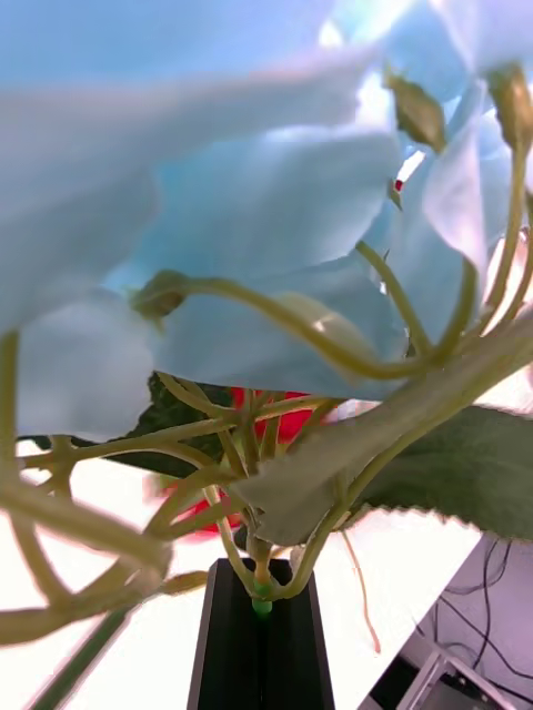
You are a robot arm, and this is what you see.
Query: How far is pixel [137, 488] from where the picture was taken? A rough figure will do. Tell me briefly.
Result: 39 centimeters or so.
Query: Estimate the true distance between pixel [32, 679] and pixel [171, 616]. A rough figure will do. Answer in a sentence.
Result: That's roughly 11 centimeters.
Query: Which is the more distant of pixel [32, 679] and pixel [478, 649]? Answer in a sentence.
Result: I think pixel [478, 649].
